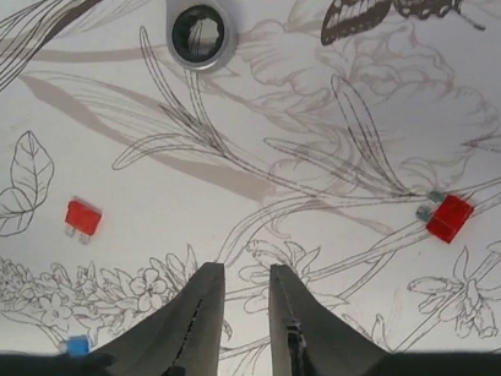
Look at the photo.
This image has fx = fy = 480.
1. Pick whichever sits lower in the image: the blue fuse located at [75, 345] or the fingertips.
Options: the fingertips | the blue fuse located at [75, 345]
the blue fuse located at [75, 345]
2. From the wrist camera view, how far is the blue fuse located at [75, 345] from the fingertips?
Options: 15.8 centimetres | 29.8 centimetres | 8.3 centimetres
15.8 centimetres
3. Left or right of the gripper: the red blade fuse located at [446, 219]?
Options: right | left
right
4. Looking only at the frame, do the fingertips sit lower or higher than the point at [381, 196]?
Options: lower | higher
lower
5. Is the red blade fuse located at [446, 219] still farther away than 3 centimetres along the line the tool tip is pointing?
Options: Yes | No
Yes
